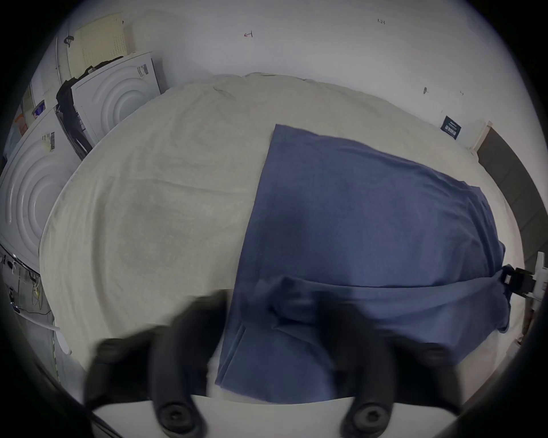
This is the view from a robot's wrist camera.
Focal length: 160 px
pixel (257, 142) vs pixel (158, 121) nearer - Pixel (257, 142).
depth to pixel (190, 287) - 0.126 m.
distance from camera to pixel (225, 196) - 0.176 m.
